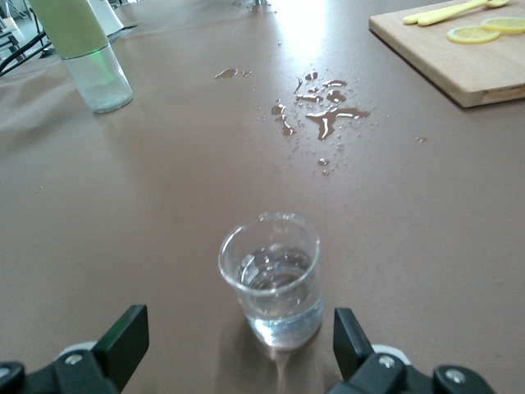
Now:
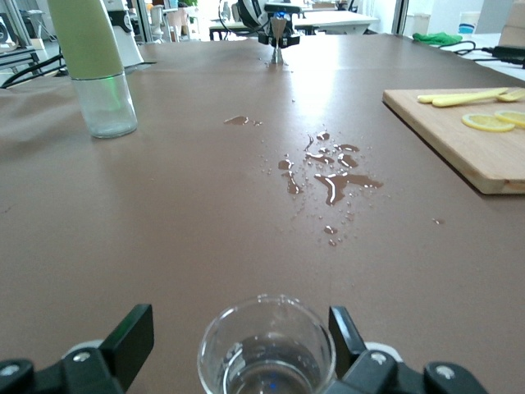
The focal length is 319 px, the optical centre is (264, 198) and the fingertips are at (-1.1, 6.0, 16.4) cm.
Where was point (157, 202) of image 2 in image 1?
[165, 163]
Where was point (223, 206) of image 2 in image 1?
[225, 156]
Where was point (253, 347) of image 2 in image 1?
[262, 258]
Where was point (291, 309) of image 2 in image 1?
[287, 222]
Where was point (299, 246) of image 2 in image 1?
[296, 180]
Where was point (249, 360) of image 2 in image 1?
[261, 268]
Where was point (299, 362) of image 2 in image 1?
[298, 264]
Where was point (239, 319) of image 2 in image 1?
[247, 235]
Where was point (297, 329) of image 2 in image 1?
[293, 238]
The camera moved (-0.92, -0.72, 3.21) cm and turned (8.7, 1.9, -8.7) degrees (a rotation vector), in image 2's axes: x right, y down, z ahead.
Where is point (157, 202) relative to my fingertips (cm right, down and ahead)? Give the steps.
Same point in image 1: (165, 163)
Lens distortion: small
Without the rotation = (165, 163) rotated by (-8.7, -1.9, 8.7) degrees = (157, 196)
Disparity in y = 196 - 202 = -6 px, too small to triangulate
Depth by eye: about 31.0 cm
Right of the camera = (x - centre x) * depth / focal length = (157 - 264) * 31.0 / 319 = -10.4 cm
Down from the camera = (y - centre y) * depth / focal length = (202 - 198) * 31.0 / 319 = 0.4 cm
From the fingertips = (right, down, depth) - fingertips = (-10.4, 0.4, 31.0) - (-1.1, 6.0, 16.4) = (-9.3, -5.6, 14.6) cm
Would the fingertips close on that exact spot? no
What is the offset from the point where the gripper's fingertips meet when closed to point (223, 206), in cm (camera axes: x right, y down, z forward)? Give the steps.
Same point in image 1: (225, 156)
Lens distortion: small
Without the rotation = (225, 156) rotated by (-8.7, -1.9, 8.7) degrees = (218, 198)
Disparity in y = 198 - 206 = -8 px, too small to triangulate
Depth by eye: about 30.0 cm
Right of the camera = (x - centre x) * depth / focal length = (223 - 264) * 30.0 / 319 = -3.9 cm
Down from the camera = (y - centre y) * depth / focal length = (206 - 198) * 30.0 / 319 = 0.8 cm
From the fingertips = (right, down, depth) - fingertips = (-3.9, 0.8, 30.0) - (-1.1, 6.0, 16.4) = (-2.8, -5.2, 13.6) cm
Would the fingertips close on that exact spot? no
